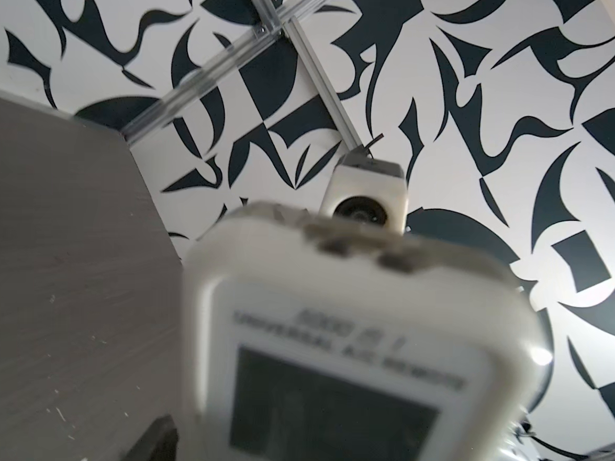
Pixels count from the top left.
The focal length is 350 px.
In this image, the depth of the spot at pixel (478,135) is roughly 28 inches.
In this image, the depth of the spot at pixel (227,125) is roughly 31 inches.
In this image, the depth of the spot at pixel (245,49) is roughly 30 inches.
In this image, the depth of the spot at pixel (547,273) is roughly 27 inches.
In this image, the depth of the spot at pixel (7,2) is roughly 17 inches.
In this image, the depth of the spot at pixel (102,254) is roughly 22 inches.
